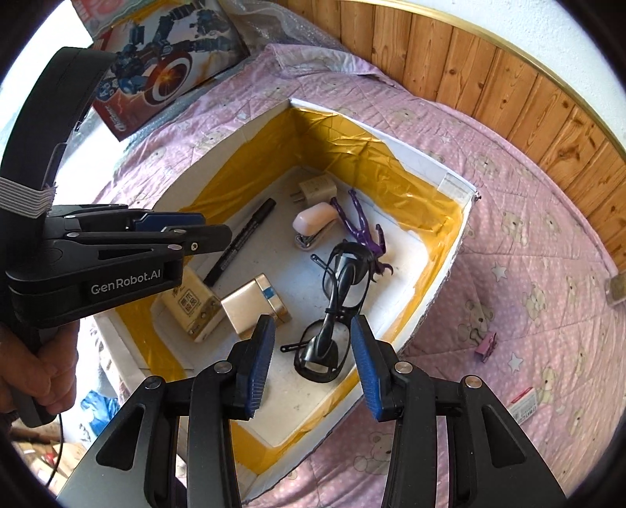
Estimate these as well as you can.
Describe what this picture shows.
Black gripper jaws with blue pads reach toward an open container of small items on a pink quilted cover, while a hand holds another gripper at the left.
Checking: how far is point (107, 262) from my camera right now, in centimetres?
6.2 cm
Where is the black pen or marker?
It is in the white box with yellow tape, to the left of the black glasses.
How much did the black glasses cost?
Can't tell from the photo.
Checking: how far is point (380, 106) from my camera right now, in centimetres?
40.0 cm
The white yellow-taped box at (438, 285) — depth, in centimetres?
13.7 cm
